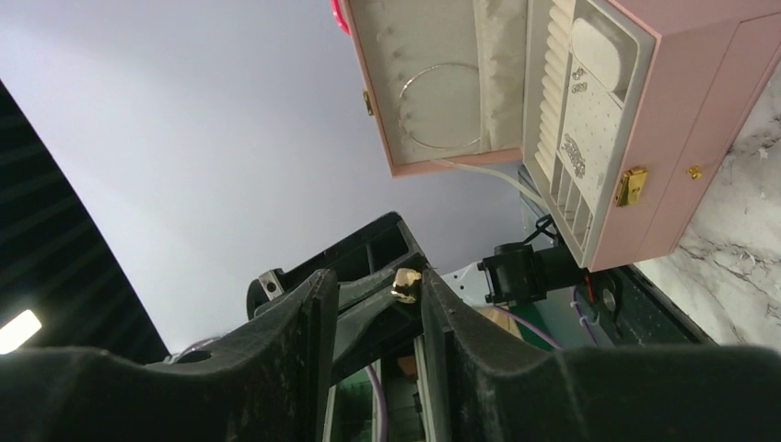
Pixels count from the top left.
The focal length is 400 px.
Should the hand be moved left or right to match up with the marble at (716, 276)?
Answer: right
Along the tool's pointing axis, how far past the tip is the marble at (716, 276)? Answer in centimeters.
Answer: 9.1
